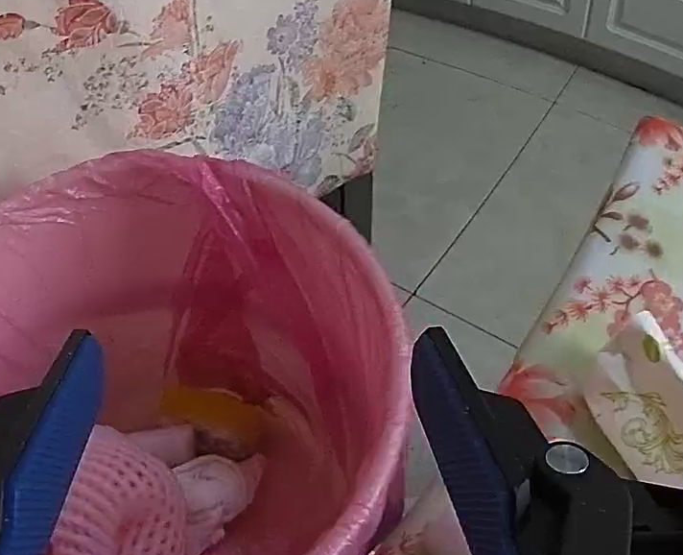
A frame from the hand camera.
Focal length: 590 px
Operator: I'm wondering how far the spot at 319,35 is from the spot at 573,111. (in centimetres) Just the number.
Robot: 118.6
Operator: Tell me the distance from the viewpoint to the spot at 121,448. (in centimetres) Just the number.
Robot: 28.1
Operator: How far do you reckon the spot at 246,548 is from the spot at 57,12 in centimetres? Just the number.
Robot: 35.7
Operator: What's the z-distance of the spot at 212,309 from the camera in centimetres? Just the number.
Robot: 36.2
